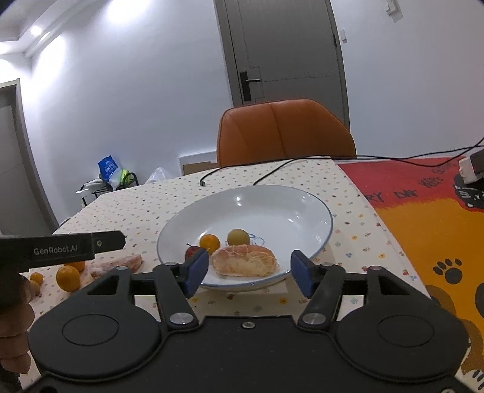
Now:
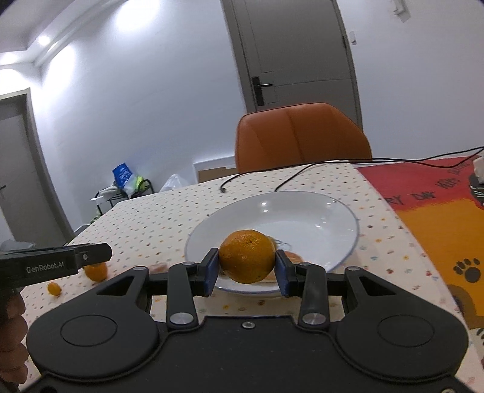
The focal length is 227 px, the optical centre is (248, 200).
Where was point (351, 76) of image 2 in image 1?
[339, 74]
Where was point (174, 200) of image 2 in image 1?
[153, 192]
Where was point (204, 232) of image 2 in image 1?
[177, 225]
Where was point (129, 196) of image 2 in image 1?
[114, 189]
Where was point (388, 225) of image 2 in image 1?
[365, 222]
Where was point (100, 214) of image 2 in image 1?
[84, 206]
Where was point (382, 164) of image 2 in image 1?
[364, 161]
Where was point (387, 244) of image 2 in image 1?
[363, 241]
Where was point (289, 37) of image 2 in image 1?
[278, 33]
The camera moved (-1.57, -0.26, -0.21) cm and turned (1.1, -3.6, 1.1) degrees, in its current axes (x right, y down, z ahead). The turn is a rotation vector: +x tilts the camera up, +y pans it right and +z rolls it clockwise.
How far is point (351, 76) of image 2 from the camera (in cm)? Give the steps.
Same point in image 1: (339, 74)
Lens distortion: too large to triangulate
Depth by eye ~ 140.6 cm
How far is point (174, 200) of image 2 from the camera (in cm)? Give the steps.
Same point in image 1: (153, 192)
Lens distortion: too large to triangulate
Depth by eye ~ 53.8 cm
